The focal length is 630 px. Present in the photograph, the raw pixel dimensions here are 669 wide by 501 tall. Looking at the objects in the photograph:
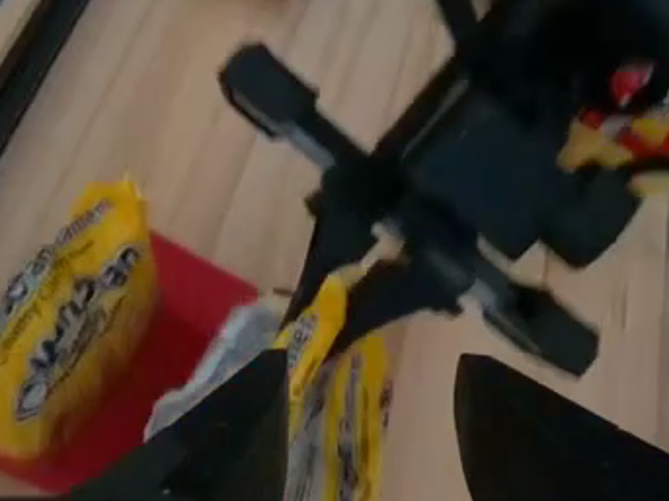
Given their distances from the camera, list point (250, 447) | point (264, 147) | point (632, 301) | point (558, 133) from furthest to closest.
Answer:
point (632, 301) > point (264, 147) > point (558, 133) > point (250, 447)

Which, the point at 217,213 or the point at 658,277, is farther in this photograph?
the point at 658,277

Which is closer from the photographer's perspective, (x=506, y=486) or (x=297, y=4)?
(x=506, y=486)

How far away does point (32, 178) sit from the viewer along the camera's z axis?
1.126 ft

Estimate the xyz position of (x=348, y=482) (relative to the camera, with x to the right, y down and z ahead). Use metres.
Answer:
(0.006, 0.097, 0.261)

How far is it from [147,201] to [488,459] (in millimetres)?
316

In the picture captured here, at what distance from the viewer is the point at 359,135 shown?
0.46 m

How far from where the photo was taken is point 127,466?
64 millimetres

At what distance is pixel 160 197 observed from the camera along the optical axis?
0.38m

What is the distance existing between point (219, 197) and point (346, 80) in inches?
5.71

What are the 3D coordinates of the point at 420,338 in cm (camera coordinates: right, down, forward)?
(5.8, 6.0, 42.9)

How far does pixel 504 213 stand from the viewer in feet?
0.65

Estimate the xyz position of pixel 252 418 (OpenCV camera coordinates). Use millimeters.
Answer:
(-10, 20, 76)

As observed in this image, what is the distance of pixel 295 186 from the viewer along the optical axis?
1.382 ft

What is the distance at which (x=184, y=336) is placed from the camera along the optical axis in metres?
0.35

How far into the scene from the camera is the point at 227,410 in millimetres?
78

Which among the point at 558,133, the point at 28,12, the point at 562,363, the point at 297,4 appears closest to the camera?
the point at 558,133

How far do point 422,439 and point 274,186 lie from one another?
0.624ft

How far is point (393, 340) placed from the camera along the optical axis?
1.372 feet

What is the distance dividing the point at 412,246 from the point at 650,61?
3.67 inches

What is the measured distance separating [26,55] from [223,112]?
11.8 cm

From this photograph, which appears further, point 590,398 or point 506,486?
point 590,398

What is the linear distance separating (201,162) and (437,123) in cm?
22.4
